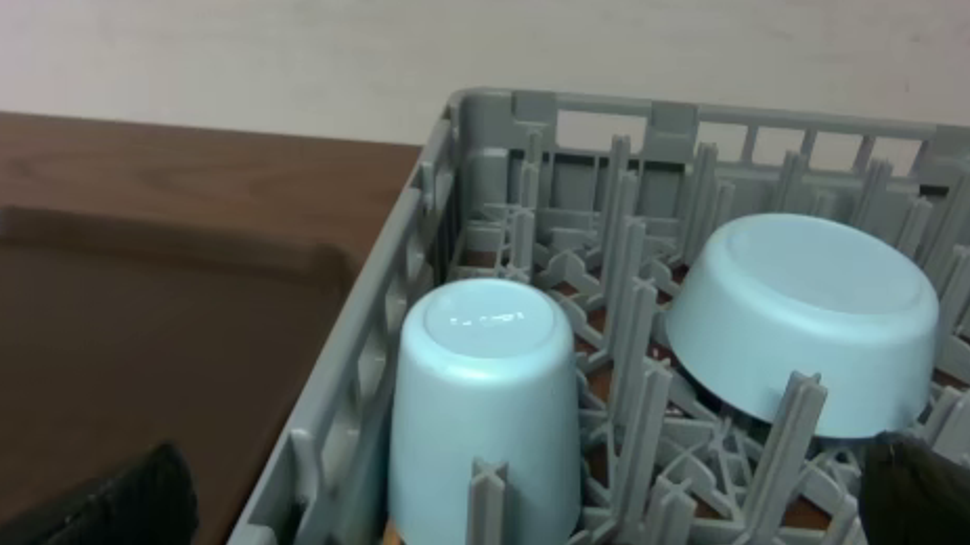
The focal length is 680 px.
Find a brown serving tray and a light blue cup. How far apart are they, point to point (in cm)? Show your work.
Brown serving tray: pixel (68, 338), depth: about 36.4 cm
Light blue cup: pixel (487, 384), depth: about 20.7 cm
Gap in the image plane: about 23.2 cm
Depth gap = 36.4 - 20.7 = 15.7 cm
Distance = sqrt(gap in the image plane^2 + depth gap^2) = sqrt(23.2^2 + 15.7^2) = 28.0 cm
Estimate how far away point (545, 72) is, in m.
0.58
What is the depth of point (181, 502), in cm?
9.8
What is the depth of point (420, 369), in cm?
21.5
